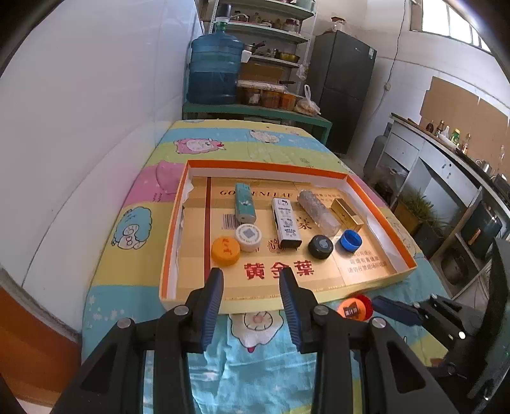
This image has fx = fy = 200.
<question>how wide would u say the white Hello Kitty box at (286, 222) is
Use inches. Digits only.</question>
<answer>1.1</answer>
